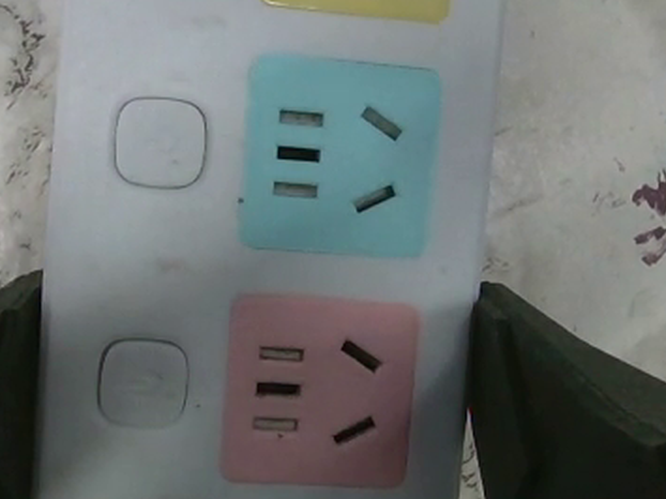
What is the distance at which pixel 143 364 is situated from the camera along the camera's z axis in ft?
0.413

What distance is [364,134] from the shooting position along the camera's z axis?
5.04 inches

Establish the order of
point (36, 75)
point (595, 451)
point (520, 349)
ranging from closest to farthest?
point (595, 451), point (520, 349), point (36, 75)

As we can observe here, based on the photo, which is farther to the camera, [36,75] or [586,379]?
[36,75]

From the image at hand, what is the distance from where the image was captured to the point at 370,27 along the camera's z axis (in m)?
0.126

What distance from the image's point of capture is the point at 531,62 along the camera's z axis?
167 millimetres

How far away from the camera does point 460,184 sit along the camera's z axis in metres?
0.132

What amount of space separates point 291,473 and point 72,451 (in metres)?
0.038

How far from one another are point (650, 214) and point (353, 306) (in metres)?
0.087

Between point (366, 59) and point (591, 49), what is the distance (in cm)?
7.0

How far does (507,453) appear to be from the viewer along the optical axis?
4.83 inches

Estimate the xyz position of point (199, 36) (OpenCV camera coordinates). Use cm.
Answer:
(-2.3, -3.6, 12.2)

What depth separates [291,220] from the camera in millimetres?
127

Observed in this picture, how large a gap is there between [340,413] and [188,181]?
0.159ft

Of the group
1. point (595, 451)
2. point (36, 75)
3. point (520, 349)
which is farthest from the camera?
point (36, 75)

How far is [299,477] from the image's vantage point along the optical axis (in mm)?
131

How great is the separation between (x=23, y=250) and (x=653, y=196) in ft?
0.472

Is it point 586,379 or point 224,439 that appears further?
point 224,439

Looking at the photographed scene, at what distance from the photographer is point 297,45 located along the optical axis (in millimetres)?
125

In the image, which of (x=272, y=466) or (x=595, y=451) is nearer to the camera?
(x=595, y=451)

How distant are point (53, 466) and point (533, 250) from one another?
11.2 centimetres

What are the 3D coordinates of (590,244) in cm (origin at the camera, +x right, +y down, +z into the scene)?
(6.0, -0.1, 17.5)

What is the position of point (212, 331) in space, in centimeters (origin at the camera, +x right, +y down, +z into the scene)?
(-2.1, 1.4, 12.7)
